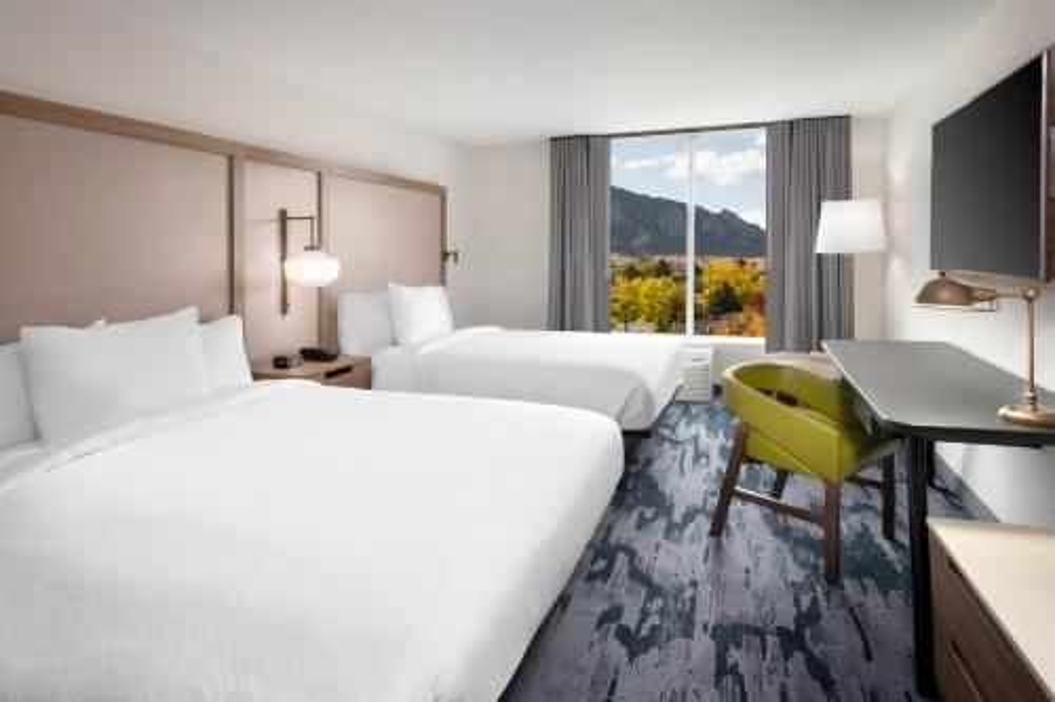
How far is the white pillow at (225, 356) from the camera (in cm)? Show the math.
Opposite edges: (220, 317), (232, 387)
Real size across the view ~ 34.6 cm
Apparent size = sqrt((232 - 220)**2 + (387 - 317)**2) = 71 px
Focal length ~ 670 px
Distance from the camera = focal length * real size / apparent size = 670 * 34.6 / 71 = 326.5 cm
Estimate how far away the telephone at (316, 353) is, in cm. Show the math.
Opposite edges: (298, 351), (340, 355)
Real size across the view ~ 26.5 cm
Apparent size = sqrt((340 - 298)**2 + (355 - 351)**2) = 42 px
Distance from the camera = focal length * real size / apparent size = 670 * 26.5 / 42 = 422.7 cm
